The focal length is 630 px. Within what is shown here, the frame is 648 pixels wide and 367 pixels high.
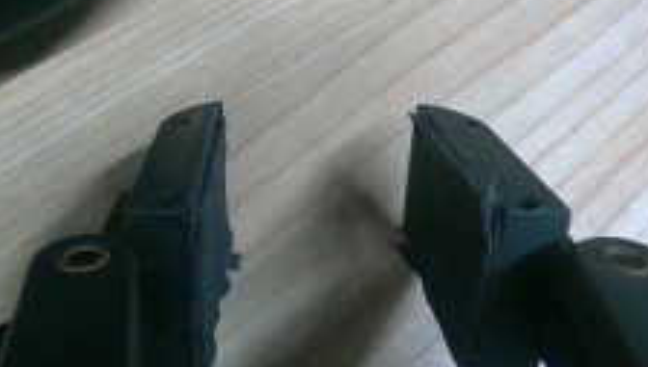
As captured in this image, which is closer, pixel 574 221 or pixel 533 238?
pixel 533 238

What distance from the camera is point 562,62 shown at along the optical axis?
13.4cm

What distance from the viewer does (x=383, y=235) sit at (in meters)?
0.11

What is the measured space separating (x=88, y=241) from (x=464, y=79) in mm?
85

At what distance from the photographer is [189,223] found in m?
0.07

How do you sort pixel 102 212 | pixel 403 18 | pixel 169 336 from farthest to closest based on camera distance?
pixel 403 18 → pixel 102 212 → pixel 169 336

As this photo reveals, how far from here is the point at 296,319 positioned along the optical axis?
10.5 cm

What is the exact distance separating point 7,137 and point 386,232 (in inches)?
2.76

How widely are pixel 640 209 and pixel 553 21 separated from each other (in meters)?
0.04

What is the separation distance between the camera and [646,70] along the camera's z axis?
137 mm

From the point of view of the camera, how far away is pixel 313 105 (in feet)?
0.39

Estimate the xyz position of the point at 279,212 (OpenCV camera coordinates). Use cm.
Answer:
(-0.8, 0.5, 11.1)

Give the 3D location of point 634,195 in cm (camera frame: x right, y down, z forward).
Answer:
(5.8, 0.2, 12.5)

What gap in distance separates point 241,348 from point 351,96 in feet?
0.17

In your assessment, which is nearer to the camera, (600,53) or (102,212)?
(102,212)

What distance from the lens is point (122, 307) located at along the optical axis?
0.06 metres

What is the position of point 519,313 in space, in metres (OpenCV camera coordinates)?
(0.023, 0.015, 0.078)

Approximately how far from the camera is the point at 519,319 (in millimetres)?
78

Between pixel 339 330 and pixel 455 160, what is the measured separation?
0.124 ft

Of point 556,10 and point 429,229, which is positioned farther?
point 556,10

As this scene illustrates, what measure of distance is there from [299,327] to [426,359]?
0.02m

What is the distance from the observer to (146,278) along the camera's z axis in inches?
2.77

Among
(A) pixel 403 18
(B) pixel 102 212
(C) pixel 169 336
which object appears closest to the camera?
(C) pixel 169 336
